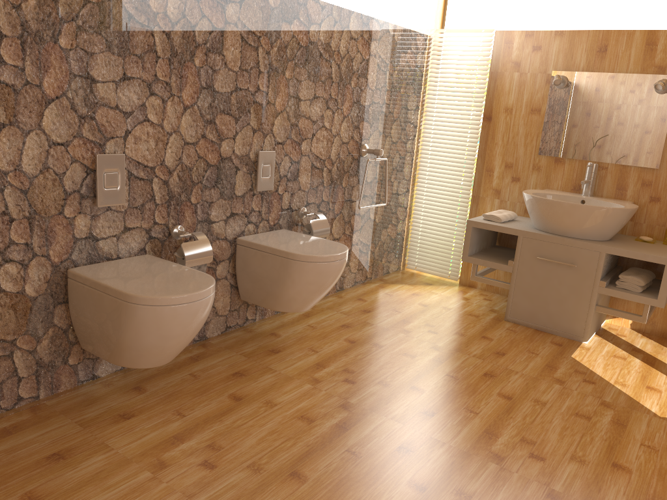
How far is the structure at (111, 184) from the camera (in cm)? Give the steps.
Endpoints: (111, 154), (111, 205)
Actual span ≈ 19.9 cm
Span in the image = 205 - 154 = 51 px
Focal length ≈ 580 px
Distance from the camera = focal length · actual span / span in the image = 580 · 19.9 / 51 = 226.3 cm
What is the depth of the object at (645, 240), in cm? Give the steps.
Endpoints: (636, 238), (654, 241)
Actual span ≈ 11.1 cm
Span in the image = √((654 - 636)² + (241 - 238)²) = 18 px
Distance from the camera = focal length · actual span / span in the image = 580 · 11.1 / 18 = 357.7 cm
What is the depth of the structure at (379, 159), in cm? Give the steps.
Endpoints: (366, 143), (362, 209)
Actual span ≈ 41.2 cm
Span in the image = √((366 - 362)² + (209 - 143)²) = 66 px
Distance from the camera = focal length · actual span / span in the image = 580 · 41.2 / 66 = 362.1 cm
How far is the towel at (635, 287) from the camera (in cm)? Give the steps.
Endpoints: (615, 282), (650, 285)
Actual span ≈ 19.7 cm
Span in the image = √((650 - 615)² + (285 - 282)²) = 35 px
Distance from the camera = focal length · actual span / span in the image = 580 · 19.7 / 35 = 326.5 cm
